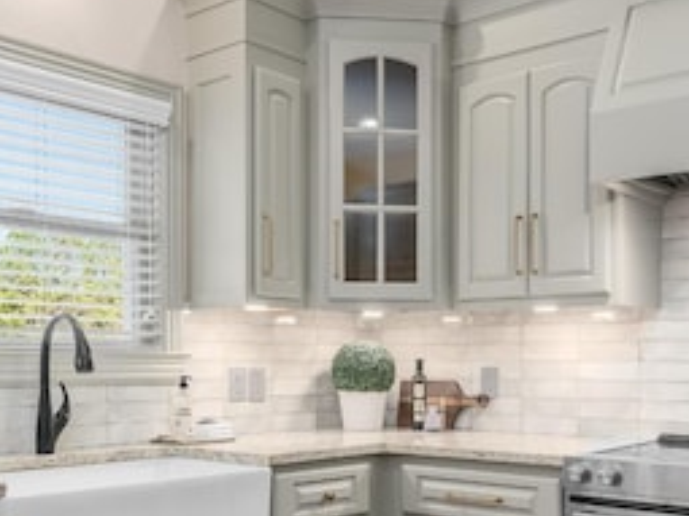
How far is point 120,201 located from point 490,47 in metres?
1.48

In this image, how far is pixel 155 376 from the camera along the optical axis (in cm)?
334

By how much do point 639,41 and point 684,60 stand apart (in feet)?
0.68

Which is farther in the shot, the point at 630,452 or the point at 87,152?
the point at 87,152

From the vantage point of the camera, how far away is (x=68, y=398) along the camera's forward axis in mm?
3078

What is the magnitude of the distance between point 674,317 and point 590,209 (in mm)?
517

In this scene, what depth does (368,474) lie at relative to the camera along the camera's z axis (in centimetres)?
323

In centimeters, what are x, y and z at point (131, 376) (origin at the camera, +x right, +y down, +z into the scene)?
(-74, 42, 327)

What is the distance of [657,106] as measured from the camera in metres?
2.82

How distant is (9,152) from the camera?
313cm

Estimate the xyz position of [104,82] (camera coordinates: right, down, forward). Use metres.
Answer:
(-0.81, -0.59, 3.35)

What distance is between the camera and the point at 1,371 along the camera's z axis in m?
2.95

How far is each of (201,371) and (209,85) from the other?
1.07m

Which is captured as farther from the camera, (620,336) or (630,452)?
(620,336)

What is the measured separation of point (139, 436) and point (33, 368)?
455 millimetres

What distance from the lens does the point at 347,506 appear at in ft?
10.3

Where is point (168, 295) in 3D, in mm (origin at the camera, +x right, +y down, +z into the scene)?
(-632, 149, 3445)

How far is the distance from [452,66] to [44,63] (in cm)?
148

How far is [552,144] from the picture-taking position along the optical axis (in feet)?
10.8

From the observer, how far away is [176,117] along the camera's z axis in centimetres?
357
